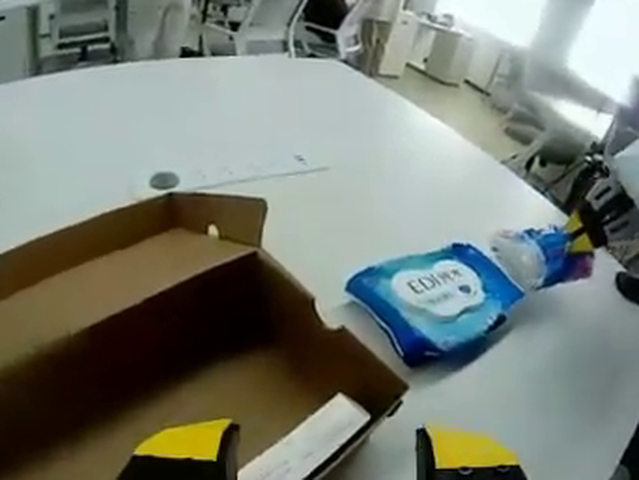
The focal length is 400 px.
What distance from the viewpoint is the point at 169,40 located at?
7.571ft

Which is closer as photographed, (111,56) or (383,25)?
(111,56)

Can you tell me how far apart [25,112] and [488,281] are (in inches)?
31.94

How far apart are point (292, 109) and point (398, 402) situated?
63.4cm

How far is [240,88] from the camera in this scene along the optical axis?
78.8cm

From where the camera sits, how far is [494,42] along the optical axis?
12.287 ft

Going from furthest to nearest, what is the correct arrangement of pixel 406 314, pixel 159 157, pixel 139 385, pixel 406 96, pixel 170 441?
pixel 406 96, pixel 159 157, pixel 406 314, pixel 139 385, pixel 170 441

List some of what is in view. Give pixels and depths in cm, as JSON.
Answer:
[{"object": "white paper slip", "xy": [301, 436], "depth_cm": 21.4}, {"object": "open brown shoe box", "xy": [113, 367], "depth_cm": 24.1}, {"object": "white table", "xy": [86, 159], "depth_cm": 48.9}, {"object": "small pack", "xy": [540, 254], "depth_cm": 39.3}, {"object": "blue wet-wipe pack", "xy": [434, 297], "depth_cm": 36.4}]

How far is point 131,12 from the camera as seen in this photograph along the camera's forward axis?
215.1 cm

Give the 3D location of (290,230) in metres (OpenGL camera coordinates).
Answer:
(-0.034, 0.011, -0.462)

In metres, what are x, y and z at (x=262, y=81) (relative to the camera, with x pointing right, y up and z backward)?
(-0.133, 0.368, -0.857)

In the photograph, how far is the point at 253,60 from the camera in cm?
97.4

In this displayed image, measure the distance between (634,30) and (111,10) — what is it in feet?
15.203

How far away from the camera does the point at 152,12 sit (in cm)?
210.9

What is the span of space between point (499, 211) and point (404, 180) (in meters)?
0.177

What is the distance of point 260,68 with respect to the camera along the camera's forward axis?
93.0cm

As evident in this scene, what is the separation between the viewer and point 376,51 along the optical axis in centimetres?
321.0

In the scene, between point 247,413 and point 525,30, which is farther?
point 525,30
